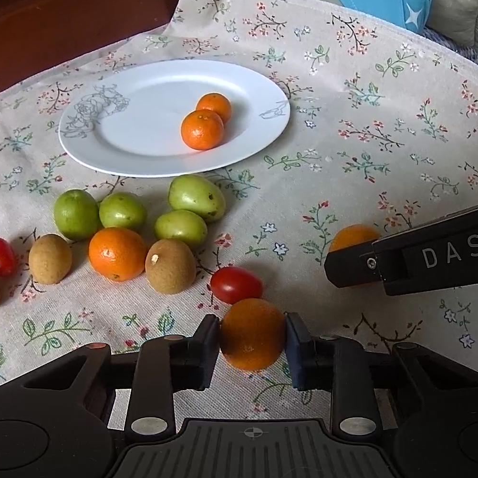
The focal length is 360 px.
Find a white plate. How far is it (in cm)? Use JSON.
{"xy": [122, 129], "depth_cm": 28.3}
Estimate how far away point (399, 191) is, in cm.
25.3
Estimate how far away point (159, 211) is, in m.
0.23
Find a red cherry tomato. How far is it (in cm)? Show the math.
Pixel: (233, 285)
Edge pixels: (211, 289), (258, 279)
Size in the image = sqrt((258 - 211)^2 + (289 - 279)^2) = 48 px
True size ≈ 2.5 cm
Depth = focal length * true size / size in the image = 360 * 2.5 / 48 = 18.8 cm
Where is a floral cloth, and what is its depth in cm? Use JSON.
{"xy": [400, 134], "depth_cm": 30.9}
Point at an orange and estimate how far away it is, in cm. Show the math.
Pixel: (252, 329)
Edge pixels: (252, 298), (252, 371)
Size in the image = 371 - 298 = 73 px
True size ≈ 3.0 cm
Depth = focal length * true size / size in the image = 360 * 3.0 / 73 = 14.8 cm
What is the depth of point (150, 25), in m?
0.42
